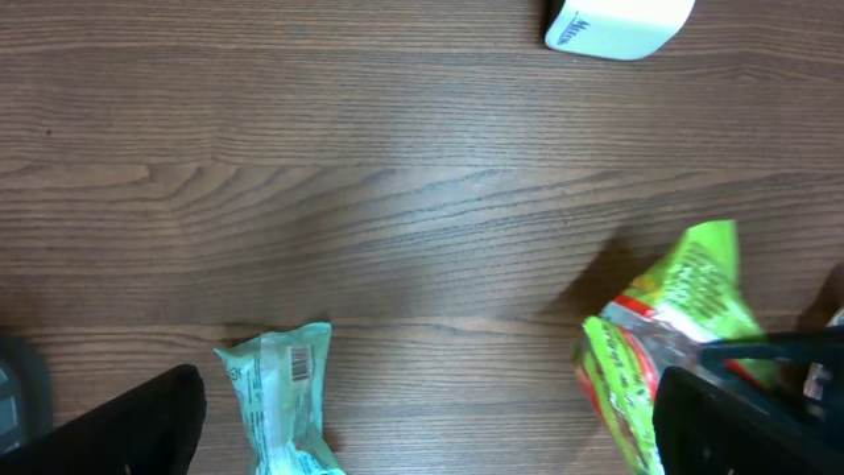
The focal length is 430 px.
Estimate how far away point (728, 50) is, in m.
0.359
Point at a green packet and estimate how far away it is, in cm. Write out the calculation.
Location: (678, 310)
Endpoints: (605, 423), (736, 238)
Apparent span = √((736 − 605)² + (423 − 238)²) = 227 px
Real span ≈ 15.5 cm
Depth = focal length × real span / apparent span = 430 × 15.5 / 227 = 29.4 cm
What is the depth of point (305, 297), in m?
0.338
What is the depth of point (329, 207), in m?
0.337
